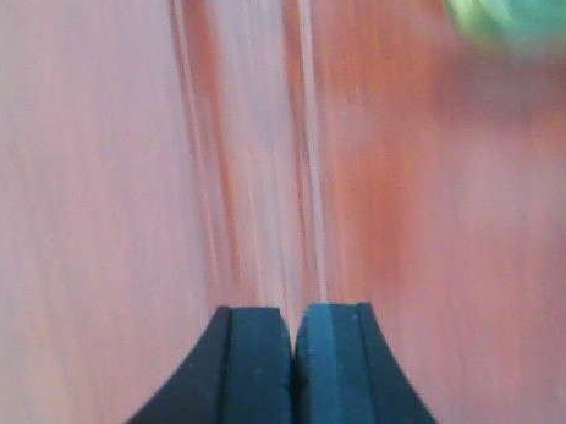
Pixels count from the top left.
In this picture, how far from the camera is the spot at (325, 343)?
Roughly 0.091m.
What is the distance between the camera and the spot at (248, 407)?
Roughly 0.079m.
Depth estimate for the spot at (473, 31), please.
Roughly 0.180m.
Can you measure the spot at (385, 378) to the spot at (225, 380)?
Roughly 0.022m.
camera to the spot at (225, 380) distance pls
Roughly 0.084m.
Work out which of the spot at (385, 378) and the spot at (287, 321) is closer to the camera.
The spot at (385, 378).
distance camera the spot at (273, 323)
Roughly 0.096m.
